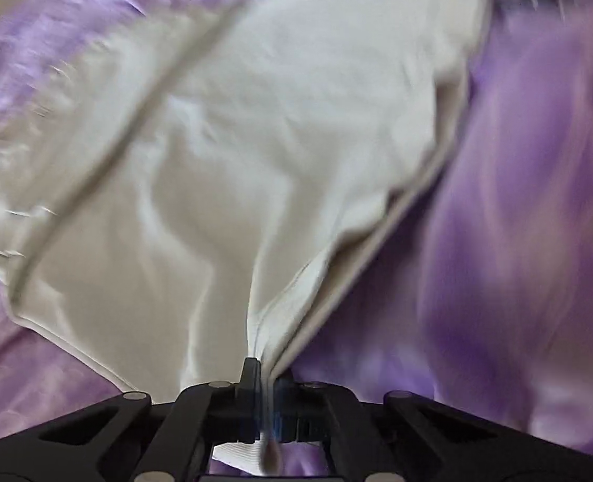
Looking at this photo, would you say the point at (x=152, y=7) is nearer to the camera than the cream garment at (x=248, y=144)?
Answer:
No.
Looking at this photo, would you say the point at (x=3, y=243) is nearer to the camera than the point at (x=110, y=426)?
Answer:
No.
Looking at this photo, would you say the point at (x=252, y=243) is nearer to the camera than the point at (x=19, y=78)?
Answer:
Yes.
